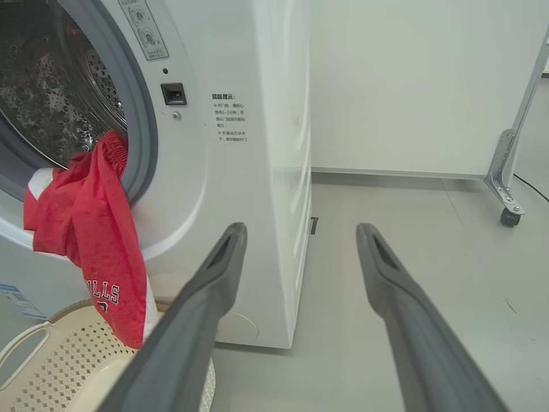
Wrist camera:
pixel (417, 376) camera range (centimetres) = 5.5
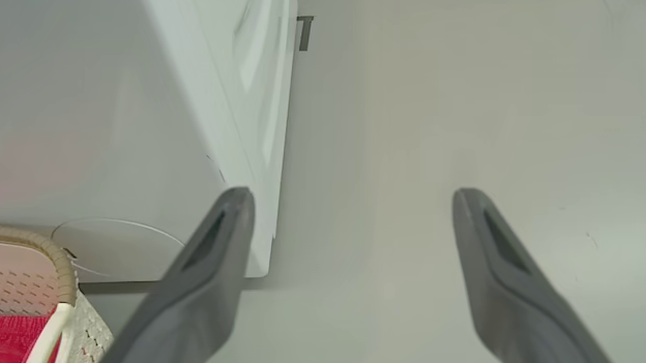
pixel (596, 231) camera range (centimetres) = 50.2
